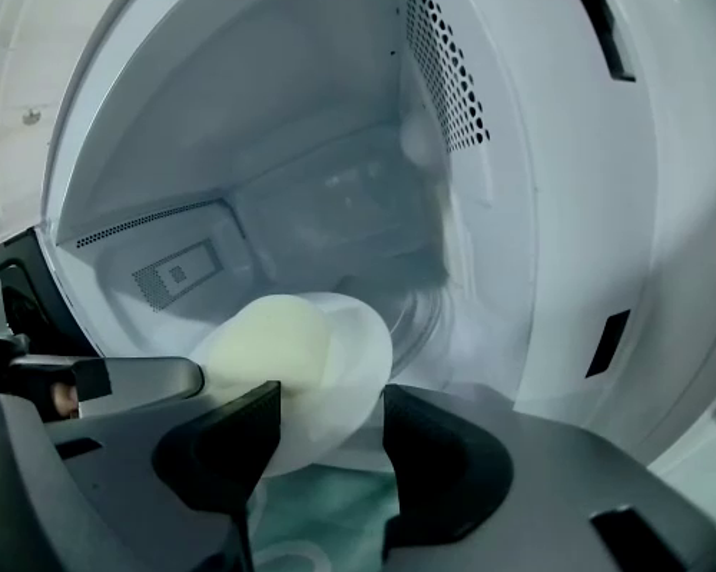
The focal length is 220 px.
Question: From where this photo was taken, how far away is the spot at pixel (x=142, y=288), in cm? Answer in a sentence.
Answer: From the viewpoint of this photo, the spot at pixel (x=142, y=288) is 17.8 centimeters away.

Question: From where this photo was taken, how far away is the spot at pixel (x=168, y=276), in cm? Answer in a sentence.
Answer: From the viewpoint of this photo, the spot at pixel (x=168, y=276) is 21.5 centimeters away.

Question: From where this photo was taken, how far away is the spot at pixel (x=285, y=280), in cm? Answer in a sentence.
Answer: From the viewpoint of this photo, the spot at pixel (x=285, y=280) is 34.6 centimeters away.

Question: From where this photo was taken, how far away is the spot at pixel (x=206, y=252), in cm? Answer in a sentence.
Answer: From the viewpoint of this photo, the spot at pixel (x=206, y=252) is 27.8 centimeters away.

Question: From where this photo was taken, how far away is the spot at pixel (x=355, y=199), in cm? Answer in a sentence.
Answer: From the viewpoint of this photo, the spot at pixel (x=355, y=199) is 28.1 centimeters away.

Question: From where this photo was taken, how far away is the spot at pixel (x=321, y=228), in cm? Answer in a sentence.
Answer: From the viewpoint of this photo, the spot at pixel (x=321, y=228) is 31.0 centimeters away.

